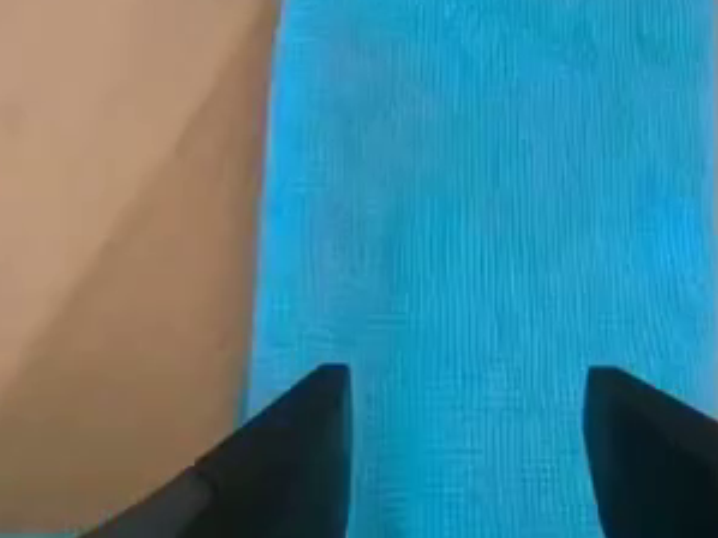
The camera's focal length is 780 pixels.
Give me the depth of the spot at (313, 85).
17.1 cm

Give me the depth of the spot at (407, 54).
17.6 cm

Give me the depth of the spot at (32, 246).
15.8 cm

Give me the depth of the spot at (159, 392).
15.5 cm

